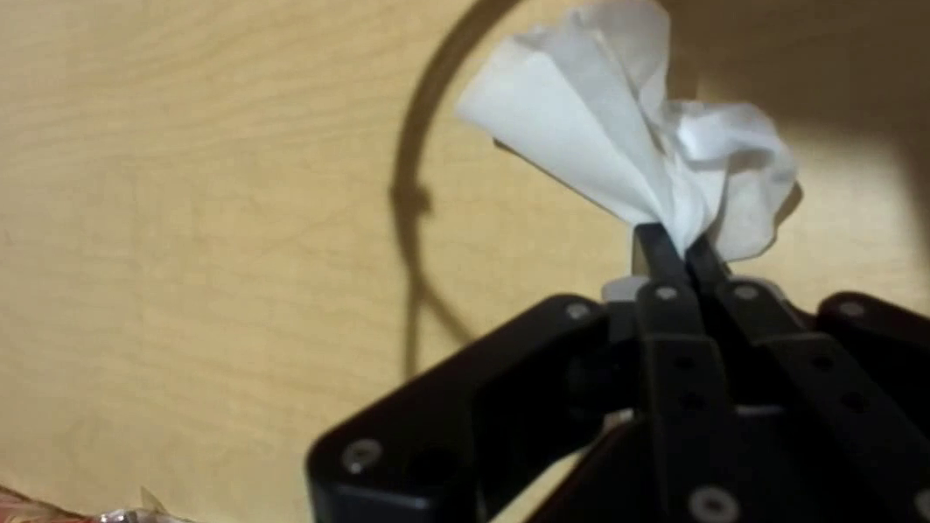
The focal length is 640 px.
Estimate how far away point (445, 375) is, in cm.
10.2
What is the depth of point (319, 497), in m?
0.078
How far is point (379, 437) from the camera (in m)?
0.088
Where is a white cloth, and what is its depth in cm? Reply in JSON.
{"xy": [681, 163], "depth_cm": 15.4}
